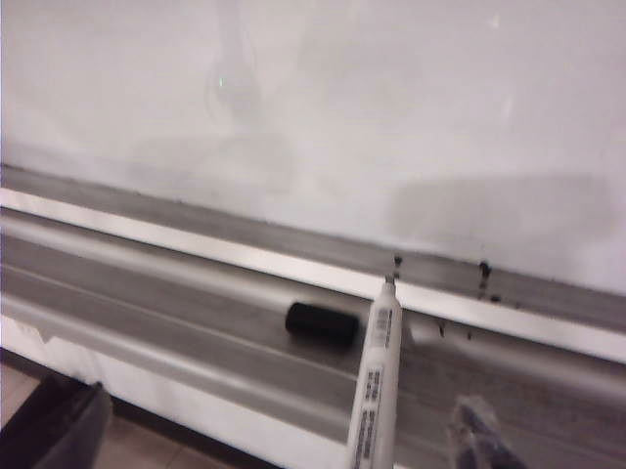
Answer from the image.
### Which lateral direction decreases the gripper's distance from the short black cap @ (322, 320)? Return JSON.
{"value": "right"}

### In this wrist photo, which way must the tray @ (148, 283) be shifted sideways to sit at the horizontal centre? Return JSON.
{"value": "right"}

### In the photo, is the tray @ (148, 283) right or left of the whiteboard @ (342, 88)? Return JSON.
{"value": "left"}

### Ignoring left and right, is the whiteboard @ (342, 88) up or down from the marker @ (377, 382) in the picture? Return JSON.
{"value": "up"}

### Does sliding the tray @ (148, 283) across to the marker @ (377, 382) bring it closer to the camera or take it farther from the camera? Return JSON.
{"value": "closer"}

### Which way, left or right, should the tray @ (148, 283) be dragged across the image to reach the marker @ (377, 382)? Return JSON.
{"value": "right"}

